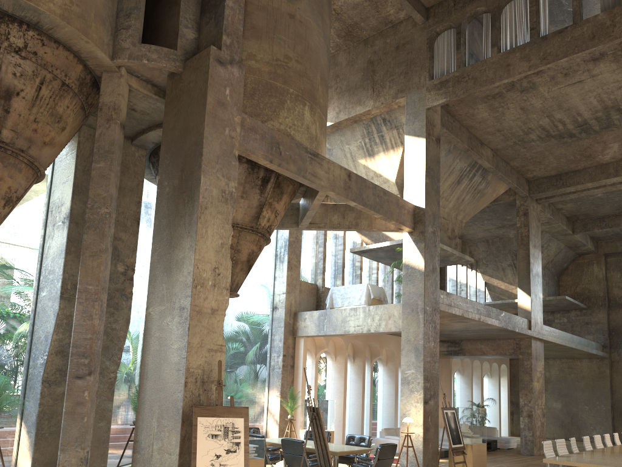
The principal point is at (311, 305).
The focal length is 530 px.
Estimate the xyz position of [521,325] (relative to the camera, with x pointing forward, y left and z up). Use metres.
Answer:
(17.49, -6.90, -0.63)

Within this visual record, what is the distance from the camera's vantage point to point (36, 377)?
9288 millimetres

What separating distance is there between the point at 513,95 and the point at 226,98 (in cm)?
898

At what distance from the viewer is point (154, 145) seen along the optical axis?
10376 mm

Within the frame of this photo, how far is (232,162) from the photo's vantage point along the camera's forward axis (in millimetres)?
7587

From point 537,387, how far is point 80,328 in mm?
15265

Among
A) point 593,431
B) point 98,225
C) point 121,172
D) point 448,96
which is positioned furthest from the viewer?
point 593,431

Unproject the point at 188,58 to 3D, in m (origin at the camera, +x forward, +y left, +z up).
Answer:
(7.94, 1.82, 3.67)

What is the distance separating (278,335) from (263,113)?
7.30m

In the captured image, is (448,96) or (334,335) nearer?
(448,96)

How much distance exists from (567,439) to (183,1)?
24.6 metres

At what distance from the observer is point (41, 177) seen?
8365mm

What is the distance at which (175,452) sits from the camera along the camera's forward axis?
6.64 metres

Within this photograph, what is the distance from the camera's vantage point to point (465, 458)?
39.9 ft

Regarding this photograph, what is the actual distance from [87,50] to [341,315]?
8989mm

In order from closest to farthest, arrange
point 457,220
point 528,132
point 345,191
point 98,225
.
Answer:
point 98,225 < point 345,191 < point 528,132 < point 457,220

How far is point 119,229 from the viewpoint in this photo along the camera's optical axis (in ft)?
32.9

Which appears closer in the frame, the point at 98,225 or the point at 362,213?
the point at 98,225

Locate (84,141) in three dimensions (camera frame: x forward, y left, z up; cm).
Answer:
(966, 409, 296)

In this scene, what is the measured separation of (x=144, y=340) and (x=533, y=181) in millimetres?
15774

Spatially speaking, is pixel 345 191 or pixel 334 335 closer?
pixel 345 191

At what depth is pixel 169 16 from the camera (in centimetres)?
1007

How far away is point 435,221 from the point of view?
13.2 meters
